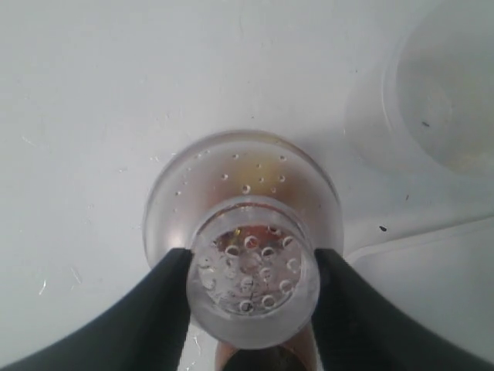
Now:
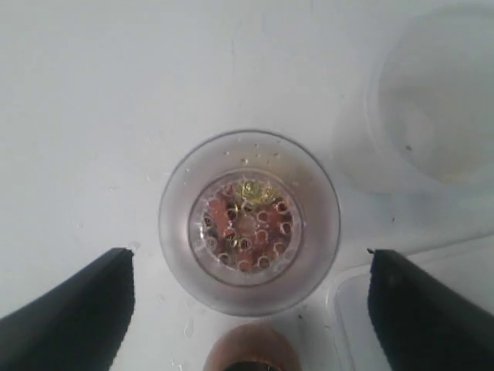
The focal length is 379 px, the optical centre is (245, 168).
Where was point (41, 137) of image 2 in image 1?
[46, 117]
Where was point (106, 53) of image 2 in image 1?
[108, 27]
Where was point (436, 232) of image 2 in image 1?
[448, 210]
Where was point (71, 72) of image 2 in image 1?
[72, 47]
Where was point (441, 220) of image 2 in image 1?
[454, 198]
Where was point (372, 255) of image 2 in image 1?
[385, 234]
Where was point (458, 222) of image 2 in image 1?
[472, 200]
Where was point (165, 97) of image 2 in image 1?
[171, 73]
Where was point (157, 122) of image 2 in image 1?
[163, 100]
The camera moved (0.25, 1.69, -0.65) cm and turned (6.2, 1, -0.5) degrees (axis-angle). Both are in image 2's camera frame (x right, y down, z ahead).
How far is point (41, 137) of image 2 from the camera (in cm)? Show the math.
In image 1: (46, 117)
Lens distortion: small
With the camera's turn undone = (46, 117) rotated by (-6.2, -1, 0.5) degrees = (40, 156)
Disparity in y = 156 - 137 = 19 px
Pixels from centre = 156 - 168 = -12 px
Depth = (focal length × move down - pixels from centre × move ahead) / disparity = (379 × 1.69 - (-12) × (-0.65)) / 19 = (640.51 - 7.8) / 19 = 632.71 / 19 = 33.3 cm
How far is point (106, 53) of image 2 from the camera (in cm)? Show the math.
In image 1: (108, 27)
Lens distortion: small
With the camera's turn undone = (108, 27) rotated by (-6.2, -1, 0.5) degrees = (106, 70)
Disparity in y = 70 - 53 = 17 px
Pixels from centre = 70 - 168 = -98 px
Depth = (focal length × move down - pixels from centre × move ahead) / disparity = (379 × 1.69 - (-98) × (-0.65)) / 17 = (640.51 - 63.7) / 17 = 576.81 / 17 = 33.9 cm
